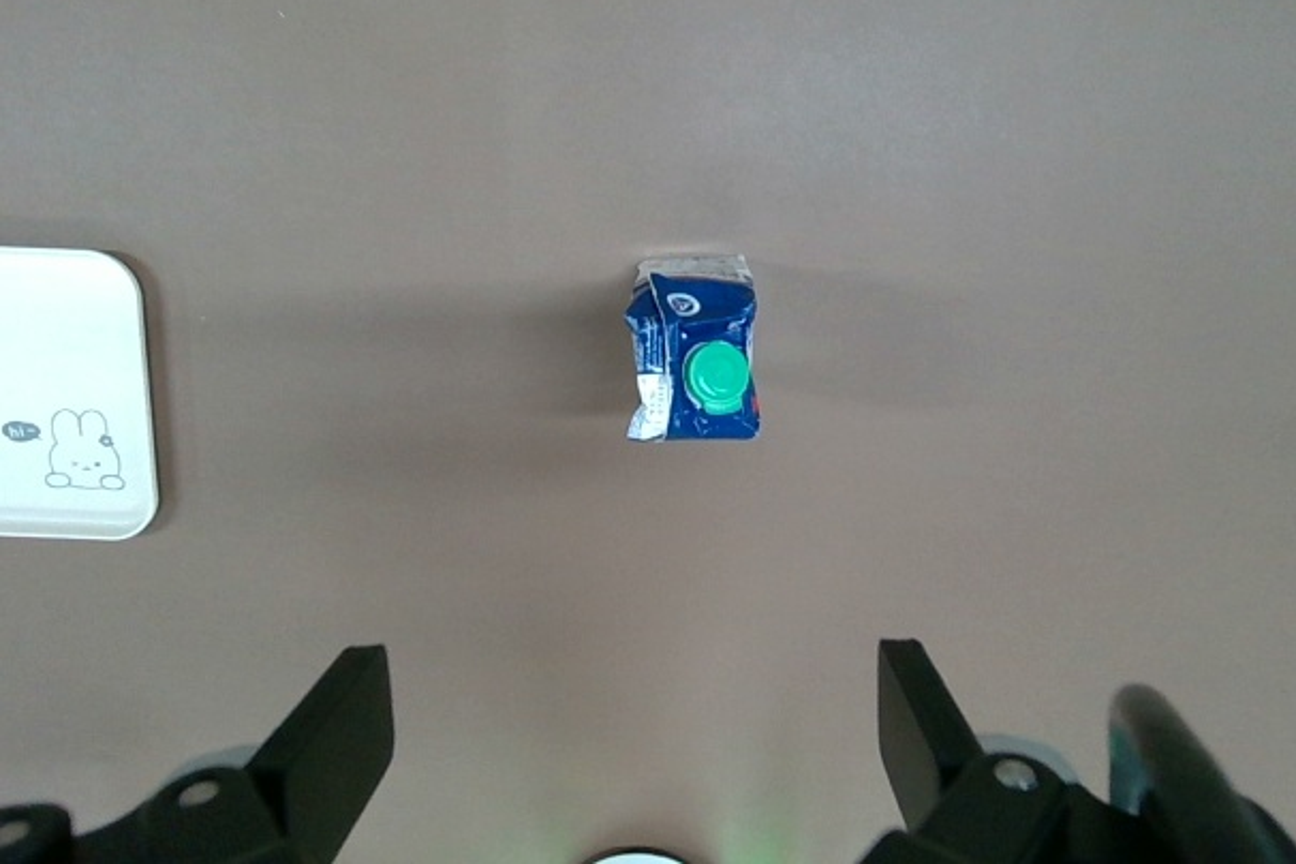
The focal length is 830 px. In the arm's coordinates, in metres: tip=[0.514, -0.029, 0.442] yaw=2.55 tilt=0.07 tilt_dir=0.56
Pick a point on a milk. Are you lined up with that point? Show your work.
Milk: at (700, 375)
Going straight down, the gripper lands at: (677, 385)
Error right in the picture ≈ 0.011 m
Error up in the picture ≈ 0.005 m
Picture right, in the arm's axes = (cos(yaw), sin(yaw)) = (cos(2.55), sin(2.55)) = (-0.830, 0.558)
Picture up, in the arm's axes = (-sin(yaw), cos(yaw)) = (-0.558, -0.830)
Move = error right · picture right + error up · picture up = 0.011 · (-0.830, 0.558) + 0.005 · (-0.558, -0.830) = (-0.012, 0.002) m
Goal = tip + move = (0.514, -0.029) + (-0.012, 0.002) = (0.502, -0.027) m
Length of the move = √((-0.012)² + 0.002²) = 0.012 m
Lined up (within 0.02 m)? 0.012 < 0.02, so yes
